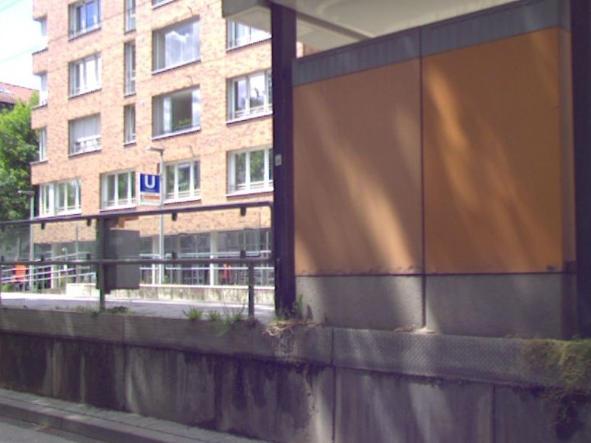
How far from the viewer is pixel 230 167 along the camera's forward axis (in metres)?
30.2

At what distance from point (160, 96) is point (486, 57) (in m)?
29.5

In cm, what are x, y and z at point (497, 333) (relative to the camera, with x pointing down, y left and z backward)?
(62, -116, -441)

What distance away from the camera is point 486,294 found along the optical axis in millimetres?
4560

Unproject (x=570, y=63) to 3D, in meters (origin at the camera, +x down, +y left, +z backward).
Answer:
(-0.84, -1.52, -4.30)

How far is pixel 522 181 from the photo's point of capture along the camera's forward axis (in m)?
4.44

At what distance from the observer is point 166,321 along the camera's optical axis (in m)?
6.42

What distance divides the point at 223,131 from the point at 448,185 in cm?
2582

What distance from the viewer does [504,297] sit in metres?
4.51

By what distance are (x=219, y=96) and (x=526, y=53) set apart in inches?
1042

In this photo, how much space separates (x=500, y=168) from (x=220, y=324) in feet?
8.19

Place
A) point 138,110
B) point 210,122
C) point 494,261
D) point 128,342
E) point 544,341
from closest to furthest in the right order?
point 544,341 < point 494,261 < point 128,342 < point 210,122 < point 138,110

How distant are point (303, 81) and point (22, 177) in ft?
127

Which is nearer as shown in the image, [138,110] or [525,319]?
[525,319]

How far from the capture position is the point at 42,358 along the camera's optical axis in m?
7.80

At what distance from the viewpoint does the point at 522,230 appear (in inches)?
175

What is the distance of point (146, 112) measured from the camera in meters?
33.4

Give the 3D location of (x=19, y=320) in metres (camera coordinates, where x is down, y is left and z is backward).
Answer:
(1.00, 2.84, -8.00)

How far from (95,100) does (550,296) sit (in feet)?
112

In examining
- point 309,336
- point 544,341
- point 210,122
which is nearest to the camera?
point 544,341

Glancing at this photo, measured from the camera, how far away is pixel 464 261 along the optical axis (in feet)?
15.3

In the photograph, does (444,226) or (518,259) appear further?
(444,226)

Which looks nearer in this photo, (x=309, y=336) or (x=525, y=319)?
(x=525, y=319)
